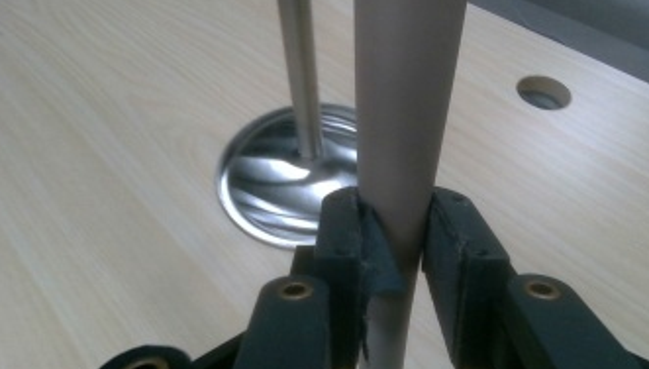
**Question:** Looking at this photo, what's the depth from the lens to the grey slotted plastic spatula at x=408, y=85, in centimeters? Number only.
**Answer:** 7.2

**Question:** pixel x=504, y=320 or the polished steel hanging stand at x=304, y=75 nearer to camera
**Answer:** pixel x=504, y=320

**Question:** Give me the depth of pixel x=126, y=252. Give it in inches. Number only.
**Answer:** 11.7

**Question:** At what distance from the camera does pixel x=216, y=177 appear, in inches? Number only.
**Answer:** 13.0

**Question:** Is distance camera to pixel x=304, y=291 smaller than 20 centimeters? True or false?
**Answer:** True.

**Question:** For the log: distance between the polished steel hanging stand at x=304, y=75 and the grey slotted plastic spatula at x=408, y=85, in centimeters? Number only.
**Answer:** 20.3

